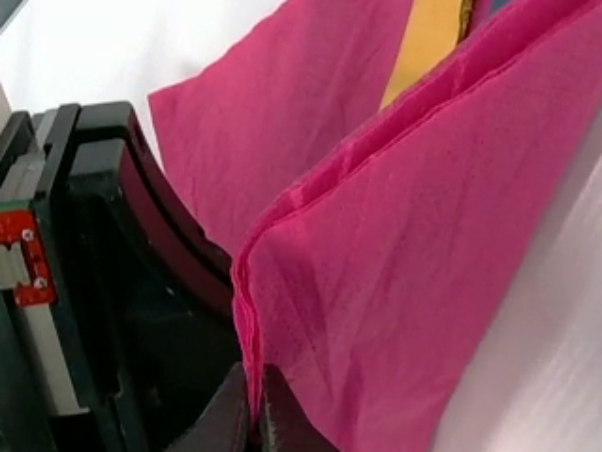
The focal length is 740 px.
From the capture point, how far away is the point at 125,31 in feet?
1.091

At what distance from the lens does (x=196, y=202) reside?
28.8 cm

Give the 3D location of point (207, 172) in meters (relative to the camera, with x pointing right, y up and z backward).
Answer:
(-0.036, 0.020, -0.283)

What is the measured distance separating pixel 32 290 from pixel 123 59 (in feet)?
0.703

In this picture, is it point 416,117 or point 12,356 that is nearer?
point 12,356

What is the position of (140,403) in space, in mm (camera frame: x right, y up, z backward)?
(-38, -41, -167)

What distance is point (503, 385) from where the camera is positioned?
0.200m

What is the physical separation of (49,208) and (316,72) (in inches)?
5.05

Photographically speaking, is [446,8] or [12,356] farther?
[446,8]

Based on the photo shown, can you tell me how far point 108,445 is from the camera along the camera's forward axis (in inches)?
6.64

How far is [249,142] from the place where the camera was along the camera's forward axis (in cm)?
26.9

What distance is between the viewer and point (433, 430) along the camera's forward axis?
0.691 ft

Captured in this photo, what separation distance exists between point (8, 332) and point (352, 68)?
13.6 centimetres

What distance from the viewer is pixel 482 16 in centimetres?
20.0

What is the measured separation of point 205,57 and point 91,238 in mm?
160

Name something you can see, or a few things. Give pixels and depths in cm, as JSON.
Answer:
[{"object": "knife", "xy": [431, 21], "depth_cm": 20.9}]

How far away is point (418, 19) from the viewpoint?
21.2 centimetres

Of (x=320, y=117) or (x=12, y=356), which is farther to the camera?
(x=320, y=117)
